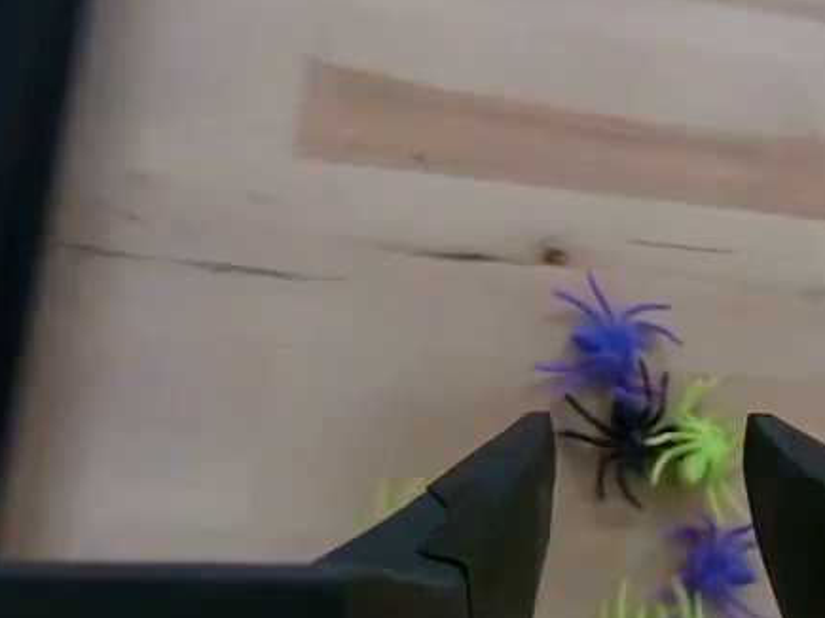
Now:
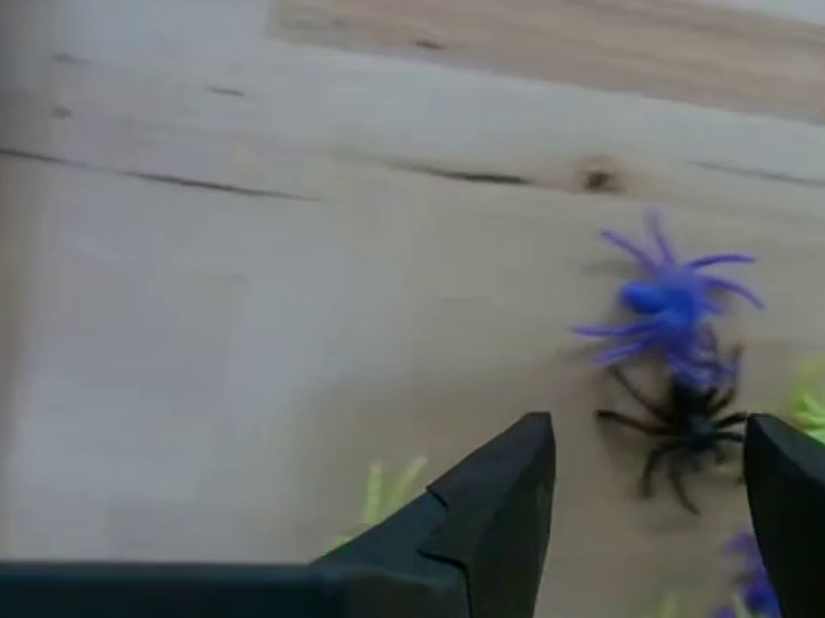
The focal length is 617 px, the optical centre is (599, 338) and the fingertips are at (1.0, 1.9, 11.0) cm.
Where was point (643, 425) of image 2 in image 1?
[594, 440]
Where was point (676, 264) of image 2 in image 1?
[613, 315]
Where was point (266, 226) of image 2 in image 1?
[292, 299]
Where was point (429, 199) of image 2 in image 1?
[418, 274]
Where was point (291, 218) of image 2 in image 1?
[311, 293]
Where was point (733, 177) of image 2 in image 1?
[655, 247]
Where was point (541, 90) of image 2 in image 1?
[506, 188]
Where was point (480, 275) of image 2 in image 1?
[459, 329]
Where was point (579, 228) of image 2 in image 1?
[536, 291]
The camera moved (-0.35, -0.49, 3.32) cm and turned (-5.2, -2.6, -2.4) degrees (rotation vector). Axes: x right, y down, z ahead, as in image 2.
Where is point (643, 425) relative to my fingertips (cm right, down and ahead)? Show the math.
Same point in image 1: (594, 440)
Lens distortion: small
Corrected for the turn = (594, 440) rotated by (5.2, 2.6, 2.4) degrees = (619, 384)
Parallax in y = 384 - 425 = -41 px
Pixels from centre = 384 - 338 = 46 px
Depth = (focal length * move down - pixels from centre * move ahead) / parallax = (617 * (-0.49) - 46 * 3.32) / (-41) = (-302.33 - 152.72) / (-41) = -455.05 / (-41) = 11.1 cm
Right of the camera = (x - centre x) * depth / focal length = (643 - 599) * 11.1 / 617 = 0.8 cm
Down from the camera = (y - centre y) * depth / focal length = (425 - 338) * 11.1 / 617 = 1.6 cm
Offset = (right, down, depth) - fingertips = (0.8, 1.6, 11.1) - (1.0, 1.9, 11.0) = (-0.2, -0.3, 0.1) cm
Between the fingers? yes
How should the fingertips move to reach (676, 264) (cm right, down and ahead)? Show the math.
Same point in image 1: (613, 315)
Lens distortion: small
Corrected for the turn = (613, 315) rotated by (5.2, 2.6, 2.4) degrees = (643, 260)
Parallax in x = 643 - 676 = -33 px
Pixels from centre = 643 - 599 = 44 px
Depth = (focal length * move right - pixels from centre * move ahead) / parallax = (617 * (-0.35) - 44 * 3.32) / (-33) = (-215.95 - 146.08) / (-33) = -362.03 / (-33) = 11.0 cm
Right of the camera = (x - centre x) * depth / focal length = (676 - 599) * 11.0 / 617 = 1.4 cm
Down from the camera = (y - centre y) * depth / focal length = (264 - 338) * 11.0 / 617 = -1.3 cm
Offset = (right, down, depth) - fingertips = (1.4, -1.3, 11.0) - (1.0, 1.9, 11.0) = (0.4, -3.2, 0.0) cm
Between the fingers? no
